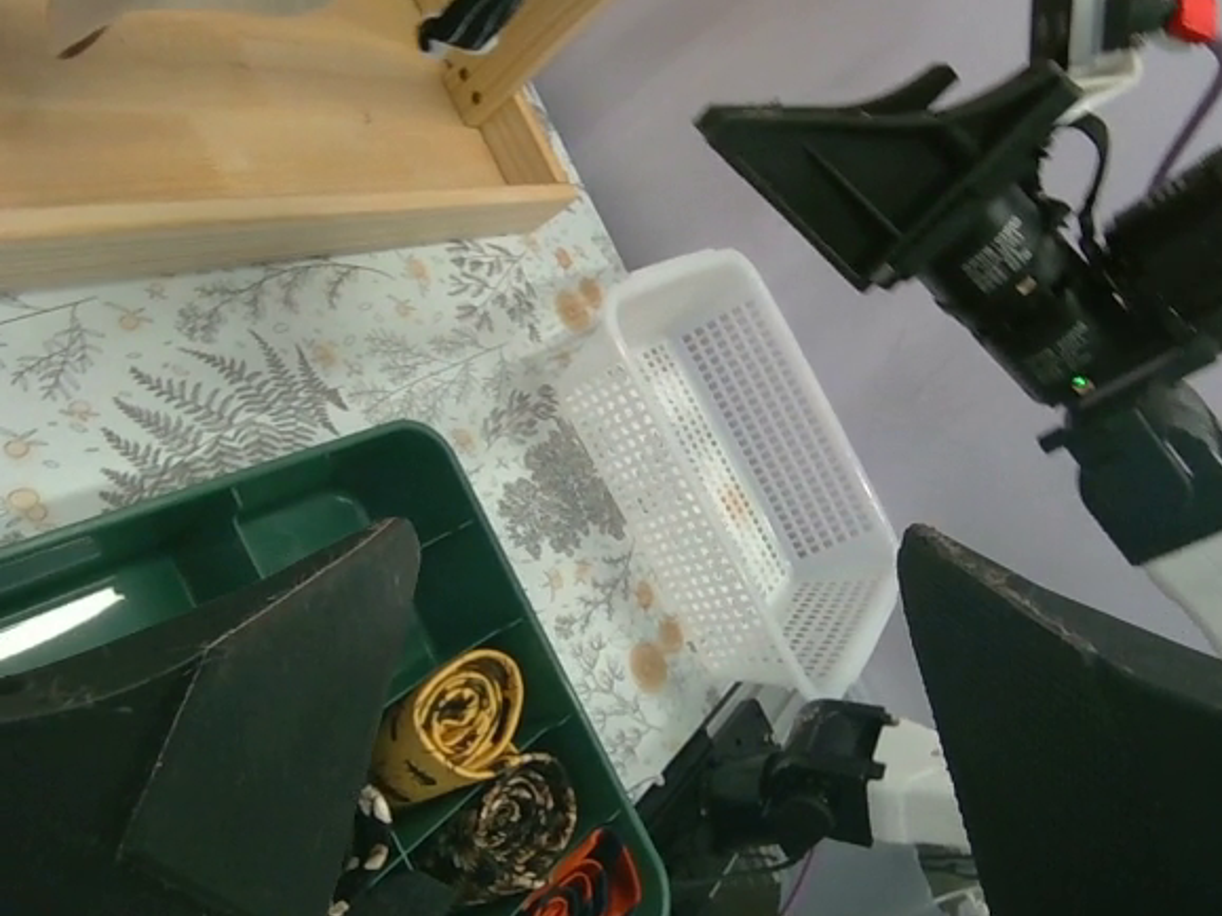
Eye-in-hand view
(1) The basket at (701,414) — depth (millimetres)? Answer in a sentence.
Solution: Relative to the camera, the basket at (701,414) sits at a depth of 804 mm.
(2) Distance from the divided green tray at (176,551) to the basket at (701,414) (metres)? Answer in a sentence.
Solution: Between the basket at (701,414) and the divided green tray at (176,551), the distance is 0.50 m.
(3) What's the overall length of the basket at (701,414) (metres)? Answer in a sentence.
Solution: The estimated length of the basket at (701,414) is 0.35 m.
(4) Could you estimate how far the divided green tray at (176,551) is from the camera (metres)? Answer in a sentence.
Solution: The divided green tray at (176,551) sits 0.39 m from the camera.
